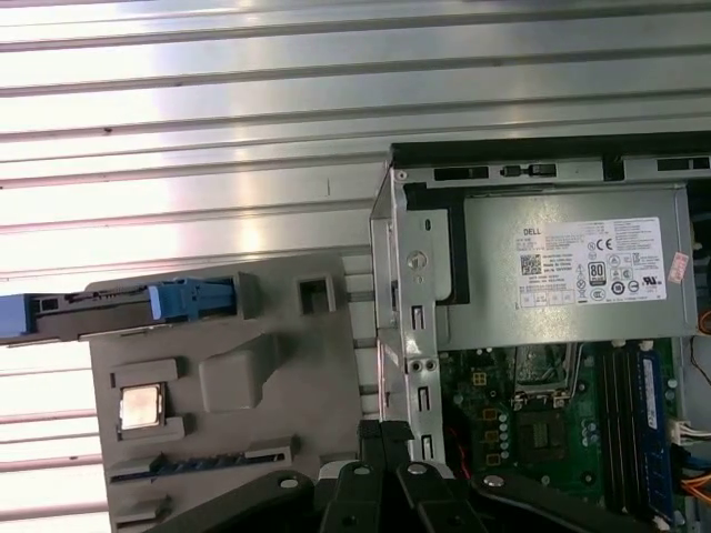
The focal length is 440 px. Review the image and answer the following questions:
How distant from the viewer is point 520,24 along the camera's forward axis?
392 millimetres

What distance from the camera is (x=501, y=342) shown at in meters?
0.221

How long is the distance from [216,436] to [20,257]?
229 mm

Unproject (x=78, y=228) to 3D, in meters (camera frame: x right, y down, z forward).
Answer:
(-0.237, -0.038, 0.377)

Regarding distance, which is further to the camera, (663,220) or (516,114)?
(516,114)

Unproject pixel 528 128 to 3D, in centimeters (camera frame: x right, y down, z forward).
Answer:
(15.5, -12.7, 38.9)

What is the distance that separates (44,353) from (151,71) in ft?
0.855

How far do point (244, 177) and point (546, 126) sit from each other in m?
0.269

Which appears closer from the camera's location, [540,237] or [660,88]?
[540,237]

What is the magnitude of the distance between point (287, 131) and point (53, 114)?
0.672ft

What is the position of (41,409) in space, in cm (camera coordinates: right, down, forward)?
(-26.4, 11.7, 37.0)

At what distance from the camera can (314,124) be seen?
0.385m

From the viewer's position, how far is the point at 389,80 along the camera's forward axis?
0.388m

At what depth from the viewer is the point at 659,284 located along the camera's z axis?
0.733 feet

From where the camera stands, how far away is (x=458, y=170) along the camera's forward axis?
8.43 inches

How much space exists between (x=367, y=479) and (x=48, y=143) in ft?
1.362

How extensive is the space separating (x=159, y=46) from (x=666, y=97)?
0.455 m

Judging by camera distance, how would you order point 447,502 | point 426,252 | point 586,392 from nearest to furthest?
point 447,502
point 426,252
point 586,392

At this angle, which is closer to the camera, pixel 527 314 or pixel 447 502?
pixel 447 502

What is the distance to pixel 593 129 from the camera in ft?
1.279

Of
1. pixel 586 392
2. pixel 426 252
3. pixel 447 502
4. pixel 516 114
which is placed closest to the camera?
pixel 447 502

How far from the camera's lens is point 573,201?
224mm

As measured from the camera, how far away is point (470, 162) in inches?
8.41
